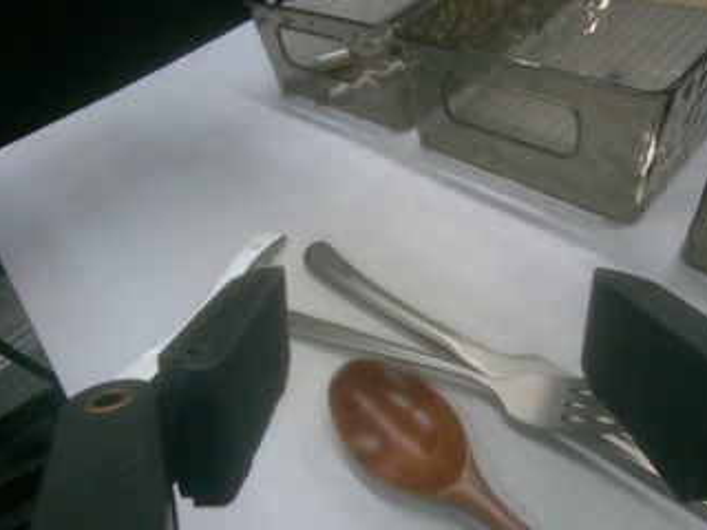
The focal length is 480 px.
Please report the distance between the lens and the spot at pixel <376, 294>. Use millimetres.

The spot at pixel <376, 294> sits about 248 millimeters away.

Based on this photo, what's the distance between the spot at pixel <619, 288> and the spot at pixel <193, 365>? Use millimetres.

Best guess: 75 millimeters.

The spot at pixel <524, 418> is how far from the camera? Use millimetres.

Close to 185 millimeters.

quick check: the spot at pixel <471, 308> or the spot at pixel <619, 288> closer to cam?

The spot at pixel <619, 288>, I think.

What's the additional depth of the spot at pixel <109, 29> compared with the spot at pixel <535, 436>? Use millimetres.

856 millimeters.

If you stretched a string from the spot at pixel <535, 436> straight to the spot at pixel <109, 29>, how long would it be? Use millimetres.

It comes to 1175 millimeters.

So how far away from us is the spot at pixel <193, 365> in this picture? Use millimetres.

Close to 68 millimeters.

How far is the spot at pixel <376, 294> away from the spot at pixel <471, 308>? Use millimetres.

Around 49 millimeters.

